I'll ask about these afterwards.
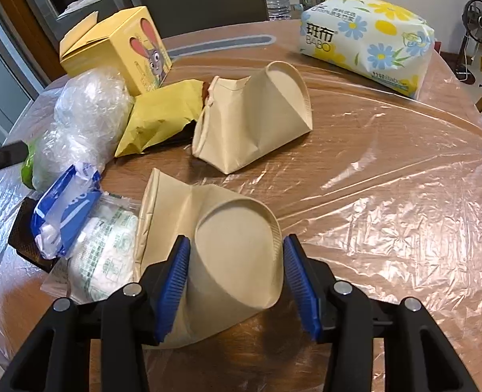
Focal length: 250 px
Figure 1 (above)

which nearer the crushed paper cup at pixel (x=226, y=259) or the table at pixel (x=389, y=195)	crushed paper cup
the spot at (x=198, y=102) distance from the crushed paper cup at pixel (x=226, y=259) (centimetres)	11.8
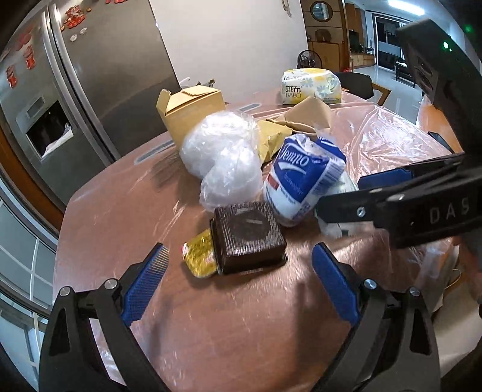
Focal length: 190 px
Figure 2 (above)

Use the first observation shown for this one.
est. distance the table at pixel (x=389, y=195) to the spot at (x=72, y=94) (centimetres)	23.0
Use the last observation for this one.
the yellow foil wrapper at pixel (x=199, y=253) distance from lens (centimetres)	14.1
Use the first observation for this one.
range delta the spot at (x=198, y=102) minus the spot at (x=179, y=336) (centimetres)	6.9
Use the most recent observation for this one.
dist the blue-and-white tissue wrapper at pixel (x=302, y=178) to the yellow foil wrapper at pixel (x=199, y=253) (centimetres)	9.8
